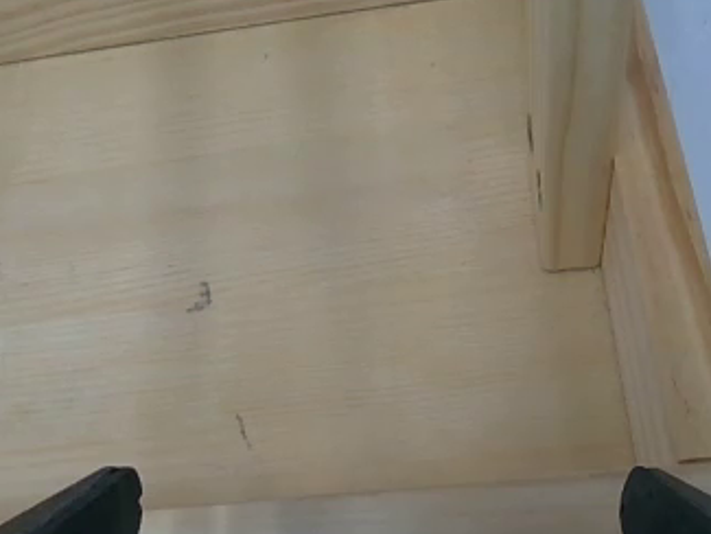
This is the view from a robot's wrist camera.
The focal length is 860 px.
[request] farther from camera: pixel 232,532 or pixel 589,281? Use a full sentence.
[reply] Between pixel 232,532 and pixel 589,281, the greater distance from the camera belongs to pixel 589,281.
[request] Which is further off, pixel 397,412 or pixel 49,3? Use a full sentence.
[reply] In terms of distance to the camera, between pixel 397,412 and pixel 49,3 the larger belongs to pixel 49,3.
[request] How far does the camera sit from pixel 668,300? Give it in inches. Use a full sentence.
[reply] By my estimate, pixel 668,300 is 7.3 inches from the camera.
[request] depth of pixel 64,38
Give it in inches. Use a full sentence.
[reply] The distance from the camera to pixel 64,38 is 13.1 inches.
